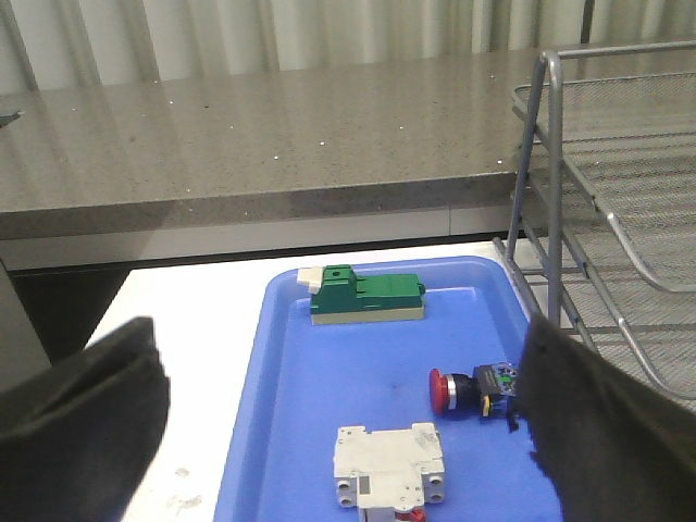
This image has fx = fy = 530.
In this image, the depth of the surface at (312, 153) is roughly 72.7 centimetres.
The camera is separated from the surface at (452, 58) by 111.1 centimetres.
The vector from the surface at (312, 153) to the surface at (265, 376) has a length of 34.9 centimetres.
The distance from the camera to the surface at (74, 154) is 80.1 centimetres.
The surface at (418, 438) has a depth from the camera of 38.5 centimetres.
